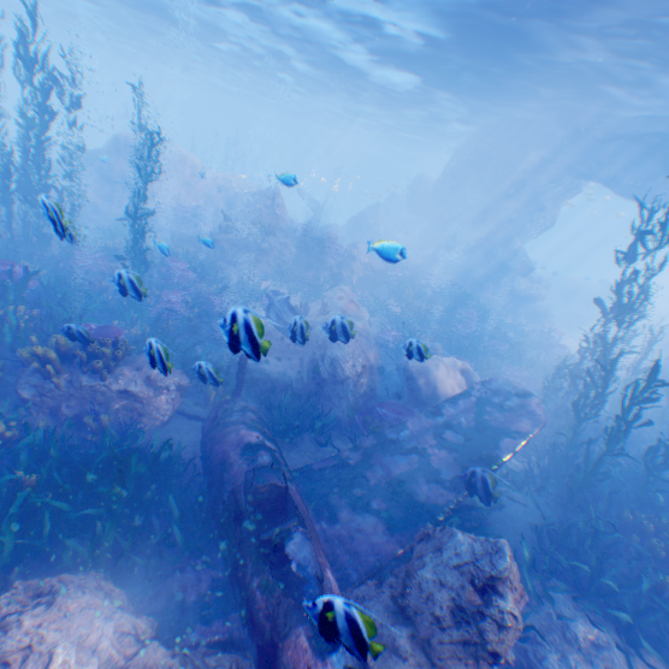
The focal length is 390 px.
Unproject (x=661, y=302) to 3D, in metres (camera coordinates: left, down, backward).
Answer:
(-66.98, -6.70, -80.93)

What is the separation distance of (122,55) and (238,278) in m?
43.5

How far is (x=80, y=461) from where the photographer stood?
22.0 feet

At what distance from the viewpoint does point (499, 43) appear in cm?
1541

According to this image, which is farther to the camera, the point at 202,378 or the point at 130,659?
the point at 202,378

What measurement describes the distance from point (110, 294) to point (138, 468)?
32.3 feet

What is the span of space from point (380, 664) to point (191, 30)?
1320 inches

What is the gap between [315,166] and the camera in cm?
5940

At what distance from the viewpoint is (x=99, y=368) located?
7.61 metres

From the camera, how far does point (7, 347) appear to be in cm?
851

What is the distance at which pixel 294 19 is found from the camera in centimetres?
1852

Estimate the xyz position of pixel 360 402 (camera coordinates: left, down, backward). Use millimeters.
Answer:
(-725, 1939, -11203)

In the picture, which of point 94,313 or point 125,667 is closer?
point 125,667

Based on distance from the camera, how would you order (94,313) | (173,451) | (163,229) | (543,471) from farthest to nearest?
(163,229)
(94,313)
(543,471)
(173,451)

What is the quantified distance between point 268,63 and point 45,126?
857 inches

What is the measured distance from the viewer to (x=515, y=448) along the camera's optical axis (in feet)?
26.2

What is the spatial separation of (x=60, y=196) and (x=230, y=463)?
12853 millimetres

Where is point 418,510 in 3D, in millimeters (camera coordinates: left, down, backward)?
(-1468, 3109, -7014)

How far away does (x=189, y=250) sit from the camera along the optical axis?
1797 centimetres

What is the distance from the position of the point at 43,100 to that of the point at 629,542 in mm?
19754

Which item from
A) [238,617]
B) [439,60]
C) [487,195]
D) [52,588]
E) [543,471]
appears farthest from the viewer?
[487,195]

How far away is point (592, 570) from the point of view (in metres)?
7.56

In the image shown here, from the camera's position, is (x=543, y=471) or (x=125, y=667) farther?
(x=543, y=471)
